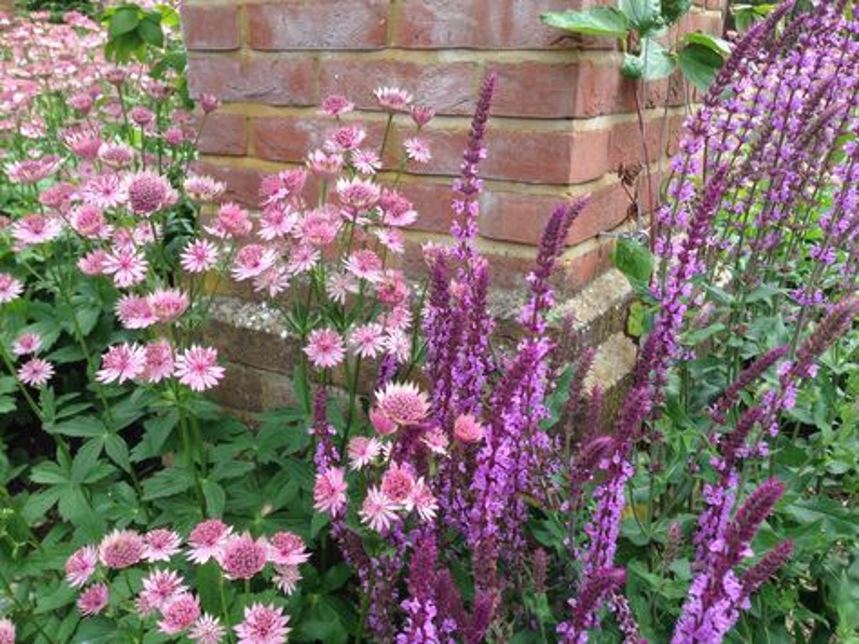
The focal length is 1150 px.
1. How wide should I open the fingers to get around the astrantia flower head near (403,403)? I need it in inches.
1.6 inches or so.
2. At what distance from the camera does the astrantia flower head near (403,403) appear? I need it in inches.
It's about 32.3 inches away.
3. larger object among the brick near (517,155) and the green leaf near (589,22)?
That would be the brick.
